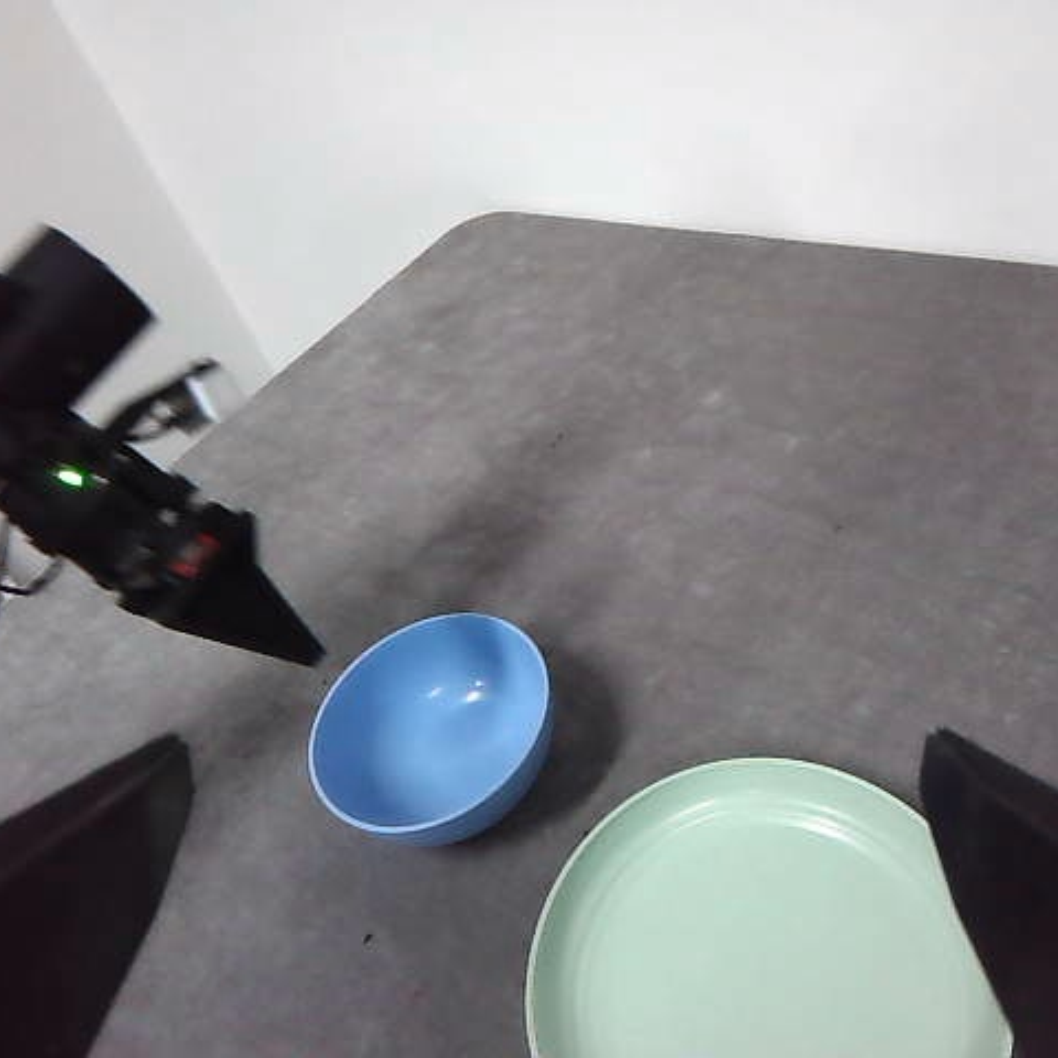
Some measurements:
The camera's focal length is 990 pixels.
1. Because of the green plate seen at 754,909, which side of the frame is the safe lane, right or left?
left
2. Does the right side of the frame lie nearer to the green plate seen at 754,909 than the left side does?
yes
